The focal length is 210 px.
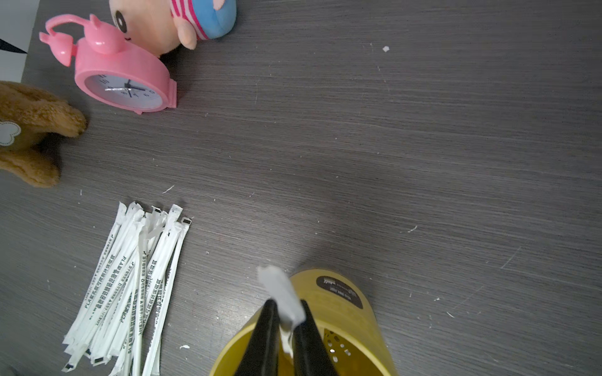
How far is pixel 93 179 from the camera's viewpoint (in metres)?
0.37

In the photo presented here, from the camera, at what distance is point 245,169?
299 mm

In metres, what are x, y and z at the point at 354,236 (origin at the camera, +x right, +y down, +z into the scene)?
(0.079, 0.053, 0.255)

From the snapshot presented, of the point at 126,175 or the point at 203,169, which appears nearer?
the point at 203,169

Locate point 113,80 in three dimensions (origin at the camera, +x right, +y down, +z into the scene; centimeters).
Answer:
(-23.2, -13.4, 27.7)

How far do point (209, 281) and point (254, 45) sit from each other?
327 millimetres

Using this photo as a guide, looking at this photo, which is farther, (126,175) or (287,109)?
(126,175)

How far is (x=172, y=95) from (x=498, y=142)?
42.9cm

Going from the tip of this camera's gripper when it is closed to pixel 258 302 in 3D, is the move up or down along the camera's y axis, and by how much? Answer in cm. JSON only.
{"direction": "down", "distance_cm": 8.8}

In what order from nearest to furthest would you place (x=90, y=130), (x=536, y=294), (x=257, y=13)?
(x=536, y=294) < (x=257, y=13) < (x=90, y=130)

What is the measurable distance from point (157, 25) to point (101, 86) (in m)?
0.11

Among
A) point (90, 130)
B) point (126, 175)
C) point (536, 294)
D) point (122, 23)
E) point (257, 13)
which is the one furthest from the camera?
point (90, 130)

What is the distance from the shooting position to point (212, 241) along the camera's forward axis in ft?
0.99

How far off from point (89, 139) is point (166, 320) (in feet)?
1.07

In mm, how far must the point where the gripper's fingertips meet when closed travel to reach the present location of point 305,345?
30

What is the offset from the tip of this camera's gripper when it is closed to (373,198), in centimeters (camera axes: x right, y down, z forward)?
(10.0, -4.0, 15.9)

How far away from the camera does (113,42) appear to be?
23.6 cm

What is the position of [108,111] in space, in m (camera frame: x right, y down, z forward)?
(-0.322, -0.130, 0.374)

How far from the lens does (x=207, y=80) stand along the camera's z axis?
1.078 ft

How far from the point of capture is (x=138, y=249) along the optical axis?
0.31m

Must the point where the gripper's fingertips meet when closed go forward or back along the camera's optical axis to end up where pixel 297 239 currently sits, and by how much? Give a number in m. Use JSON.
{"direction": "forward", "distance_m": 0.177}

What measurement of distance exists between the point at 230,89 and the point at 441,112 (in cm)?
28.2

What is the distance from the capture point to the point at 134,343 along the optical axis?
314mm

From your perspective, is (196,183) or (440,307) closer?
(440,307)

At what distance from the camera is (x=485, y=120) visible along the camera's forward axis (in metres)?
0.23

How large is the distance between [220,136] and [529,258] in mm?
385

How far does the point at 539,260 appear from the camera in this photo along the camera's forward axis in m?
0.21
